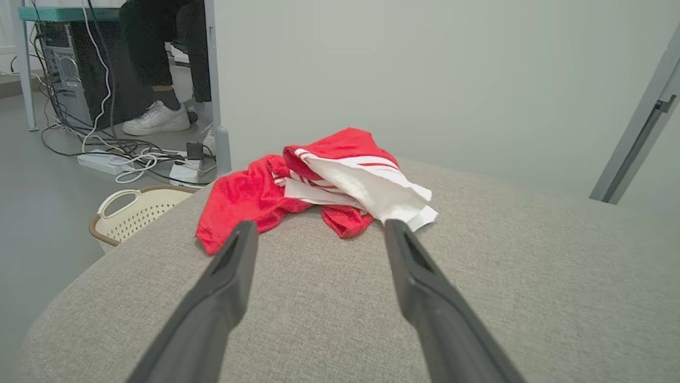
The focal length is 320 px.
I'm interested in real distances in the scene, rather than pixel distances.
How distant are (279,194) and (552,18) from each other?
0.621 meters

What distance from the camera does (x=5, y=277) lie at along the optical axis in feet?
2.259

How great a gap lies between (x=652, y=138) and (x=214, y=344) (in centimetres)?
88.3

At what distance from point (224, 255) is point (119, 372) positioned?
0.174 metres

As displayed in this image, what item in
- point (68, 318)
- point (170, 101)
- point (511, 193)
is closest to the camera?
point (68, 318)

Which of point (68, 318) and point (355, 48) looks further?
point (355, 48)

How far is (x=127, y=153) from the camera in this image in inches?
48.30

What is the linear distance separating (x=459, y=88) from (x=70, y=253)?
1019mm

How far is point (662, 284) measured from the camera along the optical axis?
29.0cm

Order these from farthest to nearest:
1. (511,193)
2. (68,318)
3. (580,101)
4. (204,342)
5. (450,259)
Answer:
(580,101), (511,193), (450,259), (68,318), (204,342)

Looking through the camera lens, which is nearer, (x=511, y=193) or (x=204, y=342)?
(x=204, y=342)

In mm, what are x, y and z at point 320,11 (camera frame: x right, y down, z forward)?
(-42, -395, 697)

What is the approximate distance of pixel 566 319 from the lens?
0.814 ft

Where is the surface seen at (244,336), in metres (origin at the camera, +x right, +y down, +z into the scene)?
(-0.065, 0.099, 0.219)

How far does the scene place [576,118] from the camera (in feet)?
2.170

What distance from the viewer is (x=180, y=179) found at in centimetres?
108.6

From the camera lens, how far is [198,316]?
67 mm

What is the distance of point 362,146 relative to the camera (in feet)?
1.159

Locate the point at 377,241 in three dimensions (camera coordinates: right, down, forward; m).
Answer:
(0.035, 0.048, 0.309)

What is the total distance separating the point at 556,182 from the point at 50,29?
5.820ft

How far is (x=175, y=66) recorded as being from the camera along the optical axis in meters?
1.391

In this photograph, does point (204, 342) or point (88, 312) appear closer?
point (204, 342)

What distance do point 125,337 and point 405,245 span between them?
0.215 meters
